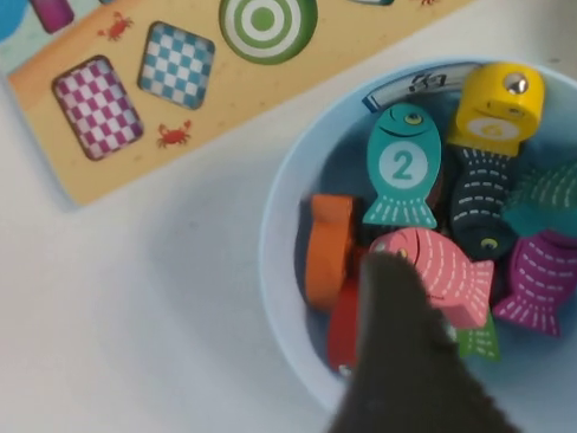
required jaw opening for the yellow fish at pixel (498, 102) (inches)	0.9
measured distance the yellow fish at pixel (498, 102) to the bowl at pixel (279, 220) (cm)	7.4
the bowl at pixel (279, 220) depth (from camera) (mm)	225
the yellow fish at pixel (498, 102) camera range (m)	0.205
